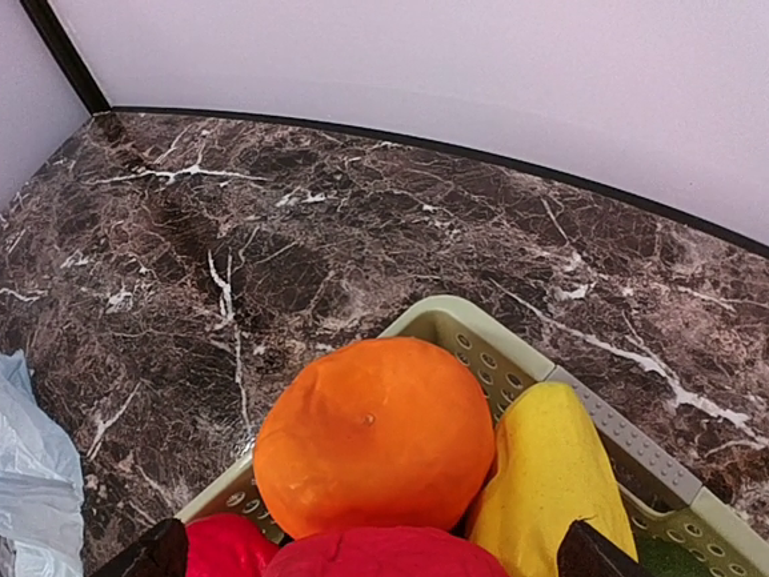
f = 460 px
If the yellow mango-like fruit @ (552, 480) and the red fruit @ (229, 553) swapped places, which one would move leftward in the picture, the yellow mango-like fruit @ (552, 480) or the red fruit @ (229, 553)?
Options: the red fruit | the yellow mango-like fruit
the yellow mango-like fruit
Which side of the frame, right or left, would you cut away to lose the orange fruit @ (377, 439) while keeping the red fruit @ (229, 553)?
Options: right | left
right
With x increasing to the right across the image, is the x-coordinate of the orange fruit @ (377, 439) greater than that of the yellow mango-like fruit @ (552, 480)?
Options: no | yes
no
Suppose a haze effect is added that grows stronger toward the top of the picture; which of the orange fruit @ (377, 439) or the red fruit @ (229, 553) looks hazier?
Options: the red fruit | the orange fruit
the orange fruit
